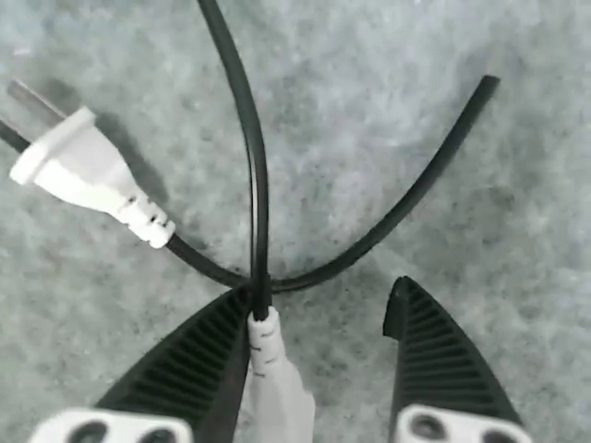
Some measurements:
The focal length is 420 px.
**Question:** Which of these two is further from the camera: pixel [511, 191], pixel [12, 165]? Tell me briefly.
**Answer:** Pixel [511, 191] is deeper.

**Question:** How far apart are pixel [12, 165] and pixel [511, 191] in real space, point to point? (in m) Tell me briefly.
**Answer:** That's roughly 0.144 meters.

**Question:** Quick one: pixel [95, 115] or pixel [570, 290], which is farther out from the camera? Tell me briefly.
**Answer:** I think pixel [570, 290].

